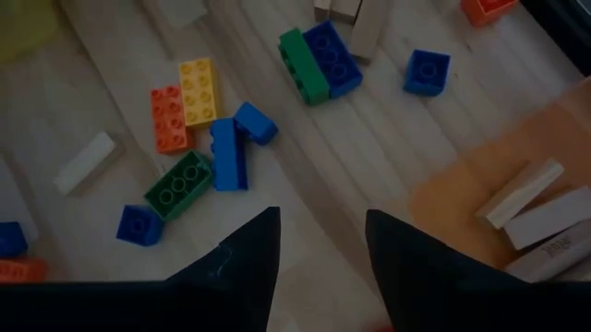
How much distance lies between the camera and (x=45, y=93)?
1.069ft

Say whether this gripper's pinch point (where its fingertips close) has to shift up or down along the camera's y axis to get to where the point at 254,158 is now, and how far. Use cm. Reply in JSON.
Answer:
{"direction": "up", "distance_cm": 2.7}

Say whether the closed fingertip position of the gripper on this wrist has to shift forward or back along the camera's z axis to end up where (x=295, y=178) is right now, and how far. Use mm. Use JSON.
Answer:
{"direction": "forward", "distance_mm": 177}

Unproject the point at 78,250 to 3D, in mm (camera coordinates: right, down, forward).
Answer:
(-224, 85, 302)

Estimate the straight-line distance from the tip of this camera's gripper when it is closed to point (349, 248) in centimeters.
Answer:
17.8

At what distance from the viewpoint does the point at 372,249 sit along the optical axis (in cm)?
9.8

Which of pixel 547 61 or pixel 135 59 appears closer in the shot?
pixel 547 61

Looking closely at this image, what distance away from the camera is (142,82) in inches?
12.37

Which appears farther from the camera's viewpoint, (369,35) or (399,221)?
(369,35)

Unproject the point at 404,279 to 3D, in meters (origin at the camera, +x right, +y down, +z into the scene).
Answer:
(0.028, 0.029, 0.077)

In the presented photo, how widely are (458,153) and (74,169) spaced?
1.219 feet

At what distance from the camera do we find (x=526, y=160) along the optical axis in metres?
0.265

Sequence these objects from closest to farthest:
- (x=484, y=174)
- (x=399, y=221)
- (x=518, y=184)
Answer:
(x=399, y=221) → (x=518, y=184) → (x=484, y=174)

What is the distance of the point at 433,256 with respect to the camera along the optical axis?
0.068m

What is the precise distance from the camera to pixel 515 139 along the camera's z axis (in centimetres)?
26.8

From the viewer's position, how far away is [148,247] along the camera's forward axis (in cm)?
29.4

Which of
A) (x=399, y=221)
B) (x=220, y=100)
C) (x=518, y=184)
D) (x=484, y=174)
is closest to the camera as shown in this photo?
(x=399, y=221)

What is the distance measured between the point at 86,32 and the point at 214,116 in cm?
19.2

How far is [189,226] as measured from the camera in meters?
0.292

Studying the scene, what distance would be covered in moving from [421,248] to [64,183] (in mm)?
345

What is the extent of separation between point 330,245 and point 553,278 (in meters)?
0.180

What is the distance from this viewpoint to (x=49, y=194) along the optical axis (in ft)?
1.025

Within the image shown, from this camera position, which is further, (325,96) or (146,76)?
(146,76)

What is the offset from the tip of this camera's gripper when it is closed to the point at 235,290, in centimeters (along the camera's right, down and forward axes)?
(-2.2, 0.5, -5.3)

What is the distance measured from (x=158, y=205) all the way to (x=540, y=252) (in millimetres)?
329

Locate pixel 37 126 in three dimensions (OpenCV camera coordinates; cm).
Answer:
(-28.4, -4.4, 32.3)

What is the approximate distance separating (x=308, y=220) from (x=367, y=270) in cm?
6.9
